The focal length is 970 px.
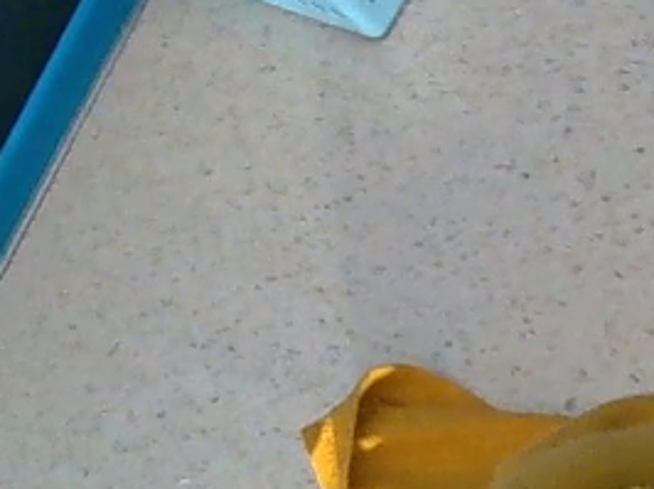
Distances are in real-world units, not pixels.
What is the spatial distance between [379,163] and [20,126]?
0.322m

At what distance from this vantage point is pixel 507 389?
1.210 feet

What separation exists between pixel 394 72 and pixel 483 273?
0.421 feet

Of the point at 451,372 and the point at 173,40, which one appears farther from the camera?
the point at 173,40

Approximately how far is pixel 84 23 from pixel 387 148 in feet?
1.014

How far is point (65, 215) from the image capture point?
607mm

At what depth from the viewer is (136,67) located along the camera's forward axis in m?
0.621

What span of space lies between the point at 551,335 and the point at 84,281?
0.983ft

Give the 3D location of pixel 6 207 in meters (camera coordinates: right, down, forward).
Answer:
(-0.201, -0.021, 0.659)

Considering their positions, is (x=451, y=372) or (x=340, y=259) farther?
(x=340, y=259)

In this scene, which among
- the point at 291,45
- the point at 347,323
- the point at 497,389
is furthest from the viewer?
the point at 291,45

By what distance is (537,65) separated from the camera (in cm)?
42.5

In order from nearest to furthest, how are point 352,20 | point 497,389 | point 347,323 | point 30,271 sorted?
point 497,389
point 347,323
point 352,20
point 30,271

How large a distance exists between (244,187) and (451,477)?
217 mm

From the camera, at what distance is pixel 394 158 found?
45.6 cm

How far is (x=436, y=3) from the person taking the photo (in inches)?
18.92

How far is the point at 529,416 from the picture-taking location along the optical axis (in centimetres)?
34.9

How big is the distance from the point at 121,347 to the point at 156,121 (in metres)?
0.139

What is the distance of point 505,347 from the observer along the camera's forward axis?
0.378 m

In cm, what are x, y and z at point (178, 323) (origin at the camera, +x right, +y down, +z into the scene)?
(-7.4, 4.1, 50.5)

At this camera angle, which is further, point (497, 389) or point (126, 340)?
point (126, 340)

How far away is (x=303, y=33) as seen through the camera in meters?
0.534

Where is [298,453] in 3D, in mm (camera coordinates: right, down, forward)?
(-12, 92, 422)
